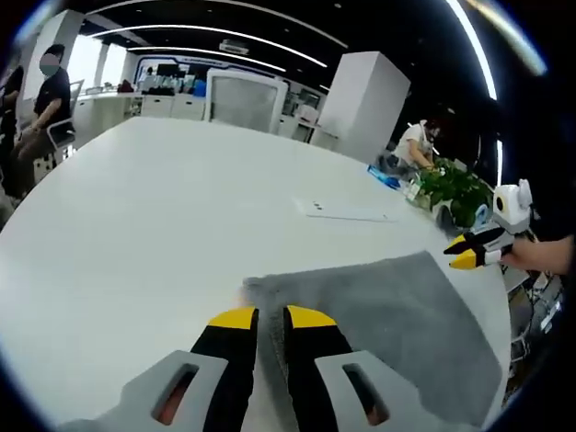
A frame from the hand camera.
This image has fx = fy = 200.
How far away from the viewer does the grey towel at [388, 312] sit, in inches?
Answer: It's about 6.7in away.
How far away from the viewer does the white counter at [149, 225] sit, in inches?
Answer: It's about 6.4in away.
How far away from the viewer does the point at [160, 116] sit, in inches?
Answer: It's about 68.5in away.
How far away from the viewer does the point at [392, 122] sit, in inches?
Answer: It's about 121.5in away.
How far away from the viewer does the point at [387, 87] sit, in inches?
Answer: It's about 103.8in away.
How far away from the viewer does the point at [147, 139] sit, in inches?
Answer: It's about 13.8in away.
